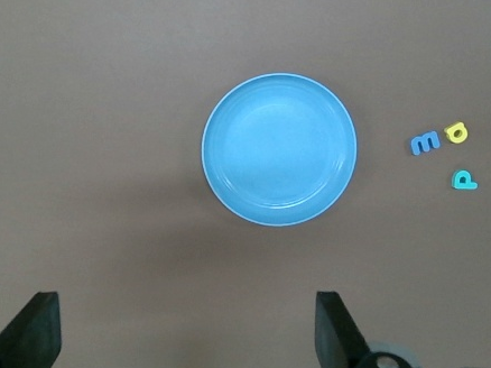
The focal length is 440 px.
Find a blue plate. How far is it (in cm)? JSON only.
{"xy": [278, 149], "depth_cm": 57.0}
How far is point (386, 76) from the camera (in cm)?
56.3
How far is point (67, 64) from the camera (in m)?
0.561
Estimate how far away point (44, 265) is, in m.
0.597
